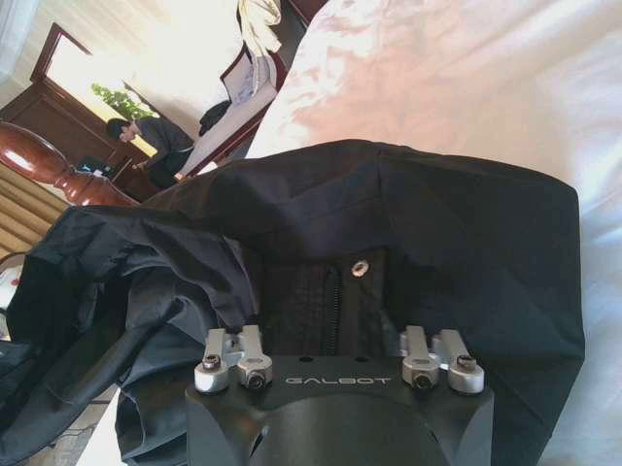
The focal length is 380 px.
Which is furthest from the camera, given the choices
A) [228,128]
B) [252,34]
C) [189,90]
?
[189,90]

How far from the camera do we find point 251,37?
274.8 centimetres

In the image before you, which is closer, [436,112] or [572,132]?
[572,132]

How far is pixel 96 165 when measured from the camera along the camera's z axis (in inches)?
130.26

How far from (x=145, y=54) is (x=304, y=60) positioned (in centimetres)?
351.3

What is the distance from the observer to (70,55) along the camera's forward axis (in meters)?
4.168

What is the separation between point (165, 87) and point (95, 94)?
1056mm

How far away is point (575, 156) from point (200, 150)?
3.781m

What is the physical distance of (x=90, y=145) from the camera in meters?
4.601

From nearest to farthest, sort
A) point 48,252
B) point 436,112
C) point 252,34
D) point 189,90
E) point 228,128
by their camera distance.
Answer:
point 48,252 → point 436,112 → point 252,34 → point 228,128 → point 189,90

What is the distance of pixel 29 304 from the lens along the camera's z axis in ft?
1.023

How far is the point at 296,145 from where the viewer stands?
2.083 feet

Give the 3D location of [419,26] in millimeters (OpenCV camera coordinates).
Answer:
(180, -334, 600)

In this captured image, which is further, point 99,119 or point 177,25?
point 99,119

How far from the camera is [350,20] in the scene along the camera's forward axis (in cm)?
100.9

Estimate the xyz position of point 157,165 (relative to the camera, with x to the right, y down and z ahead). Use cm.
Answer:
(-146.4, -69.9, 374.3)

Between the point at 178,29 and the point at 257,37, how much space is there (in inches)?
54.23

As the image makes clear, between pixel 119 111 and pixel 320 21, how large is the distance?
4149 mm

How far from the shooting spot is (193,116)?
4365 millimetres

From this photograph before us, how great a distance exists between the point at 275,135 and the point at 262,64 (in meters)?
2.475

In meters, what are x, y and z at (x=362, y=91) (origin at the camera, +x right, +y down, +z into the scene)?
(0.087, -0.228, 0.597)

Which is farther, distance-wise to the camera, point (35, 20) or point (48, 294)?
point (35, 20)

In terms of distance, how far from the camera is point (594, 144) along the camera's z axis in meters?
0.250
